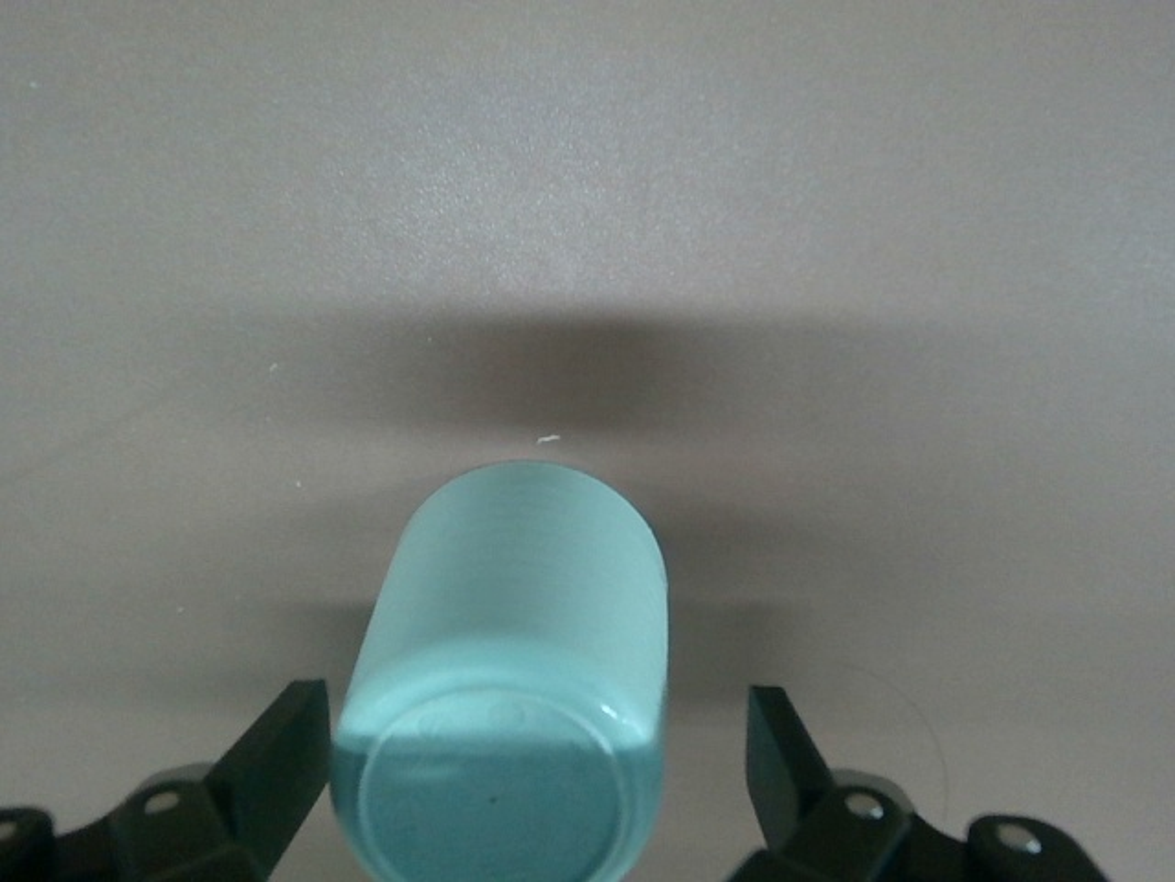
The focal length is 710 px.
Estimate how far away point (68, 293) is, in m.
0.179
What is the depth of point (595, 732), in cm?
11.8
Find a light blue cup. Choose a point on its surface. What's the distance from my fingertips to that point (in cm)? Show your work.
Where the fingertips would meet: pixel (545, 702), depth ≈ 16.4 cm
Light blue cup: pixel (500, 754), depth ≈ 11.8 cm
Forward = object depth − fingertip depth = 11.8 − 16.4 = -4.6 cm
Right of the fingertips ≈ -0.5 cm
Down from the fingertips ≈ -0.8 cm
Total distance = √(forward² + right² + down²) = √((-4.6)² + (-0.5)² + (-0.8)²) = 4.7 cm
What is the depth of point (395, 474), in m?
0.191
